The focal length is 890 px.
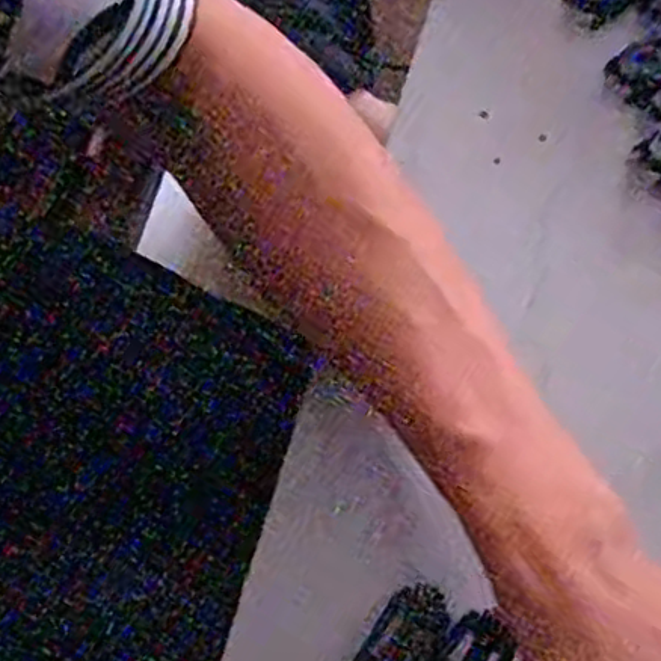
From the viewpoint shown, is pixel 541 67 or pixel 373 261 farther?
pixel 541 67

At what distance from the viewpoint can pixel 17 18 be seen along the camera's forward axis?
253 millimetres

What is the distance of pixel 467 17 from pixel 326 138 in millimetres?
233

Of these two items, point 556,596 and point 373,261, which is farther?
point 373,261

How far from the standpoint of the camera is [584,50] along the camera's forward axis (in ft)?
1.523

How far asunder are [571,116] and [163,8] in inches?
10.99

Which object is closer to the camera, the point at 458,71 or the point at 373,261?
the point at 373,261

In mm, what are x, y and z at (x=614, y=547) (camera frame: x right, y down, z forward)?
(82, 63, 251)

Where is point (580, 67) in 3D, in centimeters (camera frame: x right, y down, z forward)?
(13.0, -13.7, 46.9)

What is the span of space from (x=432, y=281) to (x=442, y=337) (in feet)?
0.062

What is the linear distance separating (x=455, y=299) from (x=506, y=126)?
25.7cm

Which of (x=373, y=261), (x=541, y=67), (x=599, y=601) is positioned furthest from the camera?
(x=541, y=67)

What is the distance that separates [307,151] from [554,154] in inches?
10.22

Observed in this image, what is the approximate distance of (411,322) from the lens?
27.5 centimetres

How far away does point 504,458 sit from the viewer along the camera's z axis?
0.852 feet

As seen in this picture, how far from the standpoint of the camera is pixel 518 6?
1.548ft

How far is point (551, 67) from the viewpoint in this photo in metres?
0.479

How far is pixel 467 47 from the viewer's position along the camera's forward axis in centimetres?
49.0

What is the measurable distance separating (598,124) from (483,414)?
0.267 m

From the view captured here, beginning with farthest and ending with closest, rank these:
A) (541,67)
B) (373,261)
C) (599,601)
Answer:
1. (541,67)
2. (373,261)
3. (599,601)

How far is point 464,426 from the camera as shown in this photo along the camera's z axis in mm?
263

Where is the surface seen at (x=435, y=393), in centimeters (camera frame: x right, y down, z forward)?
(3.2, 1.9, 26.7)

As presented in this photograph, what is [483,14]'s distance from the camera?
478 mm
